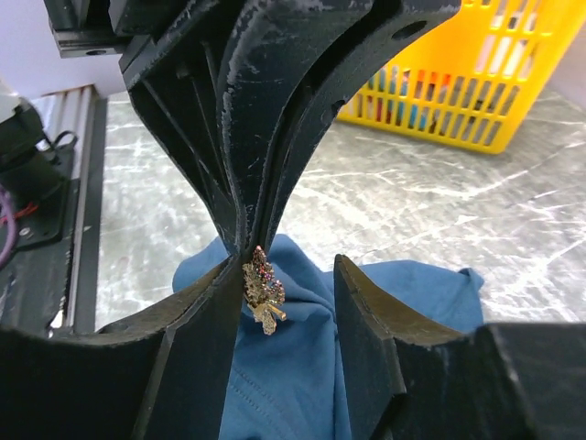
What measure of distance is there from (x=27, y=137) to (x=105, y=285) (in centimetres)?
20.0

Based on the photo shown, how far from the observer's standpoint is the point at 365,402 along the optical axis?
7.4 centimetres

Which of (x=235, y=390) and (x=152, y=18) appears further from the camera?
(x=235, y=390)

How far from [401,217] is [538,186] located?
0.181 m

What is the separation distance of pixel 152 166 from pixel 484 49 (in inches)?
17.59

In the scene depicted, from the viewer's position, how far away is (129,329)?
2.83 inches

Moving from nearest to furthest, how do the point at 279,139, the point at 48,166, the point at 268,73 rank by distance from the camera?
1. the point at 268,73
2. the point at 279,139
3. the point at 48,166

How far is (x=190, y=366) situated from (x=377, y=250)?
33.3 centimetres

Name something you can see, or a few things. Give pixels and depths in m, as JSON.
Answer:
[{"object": "small gold brooch", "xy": [263, 291], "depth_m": 0.145}]

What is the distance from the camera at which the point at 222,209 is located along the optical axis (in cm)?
13.9

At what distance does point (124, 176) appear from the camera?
512 mm

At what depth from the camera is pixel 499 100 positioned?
408mm

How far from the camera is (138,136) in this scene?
1.881ft

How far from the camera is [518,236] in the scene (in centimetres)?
39.4

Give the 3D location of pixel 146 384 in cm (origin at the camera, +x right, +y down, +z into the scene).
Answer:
(-2.5, 2.7, 5.8)

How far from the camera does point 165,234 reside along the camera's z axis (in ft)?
1.424

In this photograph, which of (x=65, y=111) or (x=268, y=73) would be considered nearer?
(x=268, y=73)

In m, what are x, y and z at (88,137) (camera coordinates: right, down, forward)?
(-0.346, -0.131, 0.583)
